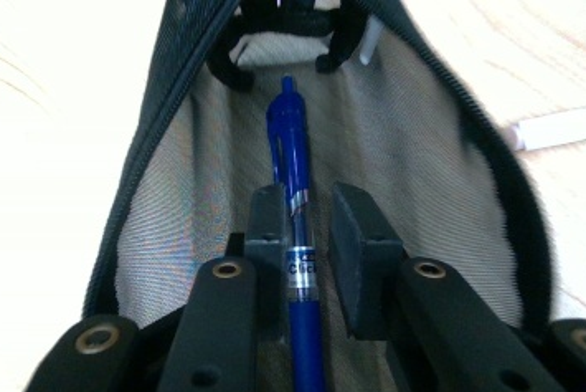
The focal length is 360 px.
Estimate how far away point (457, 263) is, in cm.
14.3
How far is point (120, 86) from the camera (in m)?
0.171
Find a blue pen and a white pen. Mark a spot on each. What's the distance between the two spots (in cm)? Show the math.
Blue pen: pixel (291, 140), depth ≈ 13.9 cm
White pen: pixel (574, 124), depth ≈ 14.1 cm
Difference in the image plane ≈ 11.3 cm
Depth difference = 14.1 - 13.9 = 0.2 cm
Total distance = √(difference in the image plane² + depth difference²) = √(11.3² + 0.2²) = 11.3 cm
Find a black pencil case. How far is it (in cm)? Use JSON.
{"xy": [436, 166], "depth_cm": 15.2}
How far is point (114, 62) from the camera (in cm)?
17.4
